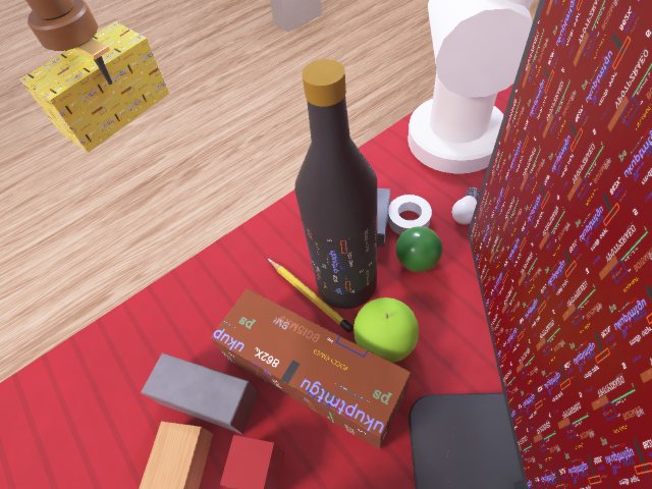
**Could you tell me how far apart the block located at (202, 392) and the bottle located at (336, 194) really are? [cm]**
roughly 24.5 centimeters

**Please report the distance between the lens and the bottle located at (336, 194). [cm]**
roughly 35.9 centimeters

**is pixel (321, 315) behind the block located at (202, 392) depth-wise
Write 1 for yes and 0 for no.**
1

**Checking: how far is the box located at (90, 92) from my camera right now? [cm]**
roughly 57.1 centimeters

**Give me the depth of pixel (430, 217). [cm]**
roughly 56.5 centimeters

